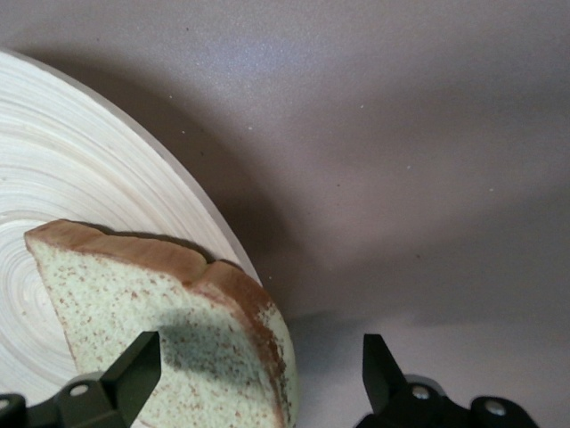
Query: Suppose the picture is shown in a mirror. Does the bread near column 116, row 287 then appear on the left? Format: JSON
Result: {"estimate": "no"}
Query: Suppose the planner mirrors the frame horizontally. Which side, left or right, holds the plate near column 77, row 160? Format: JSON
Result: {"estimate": "right"}
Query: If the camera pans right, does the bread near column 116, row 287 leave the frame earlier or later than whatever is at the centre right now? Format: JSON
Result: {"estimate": "earlier"}
